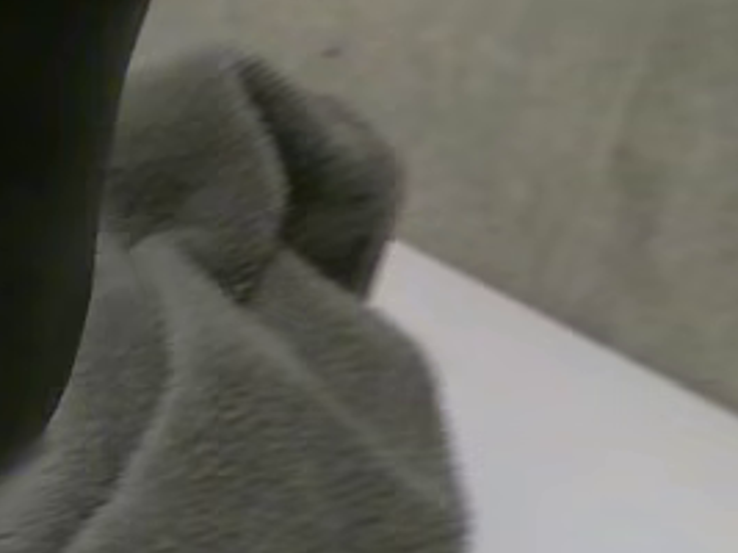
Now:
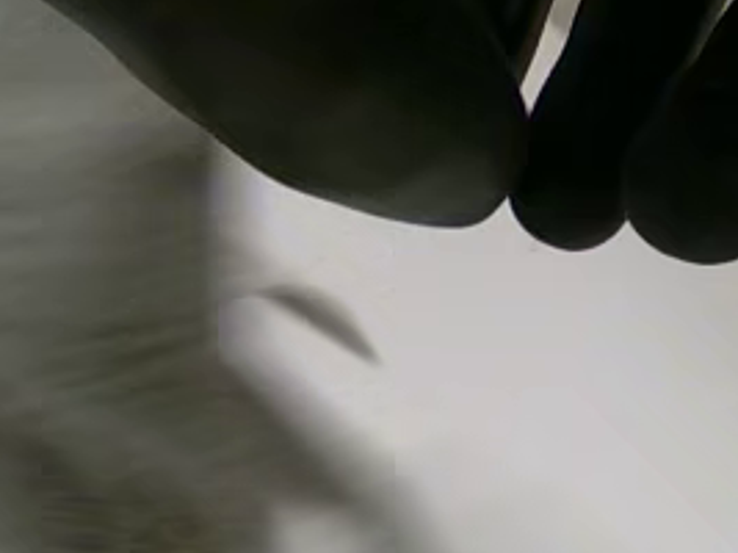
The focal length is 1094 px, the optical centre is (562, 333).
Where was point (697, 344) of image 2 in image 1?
out of view
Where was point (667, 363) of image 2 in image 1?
out of view
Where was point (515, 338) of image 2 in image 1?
out of view
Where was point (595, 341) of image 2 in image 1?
out of view
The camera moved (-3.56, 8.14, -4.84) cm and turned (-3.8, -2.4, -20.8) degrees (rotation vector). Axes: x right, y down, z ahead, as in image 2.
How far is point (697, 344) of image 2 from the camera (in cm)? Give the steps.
Match in image 1: out of view, so can't triangulate
Depth by eye ≈ 54.5 cm
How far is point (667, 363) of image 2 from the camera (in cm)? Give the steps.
Match in image 1: out of view, so can't triangulate
Depth by eye ≈ 51.5 cm
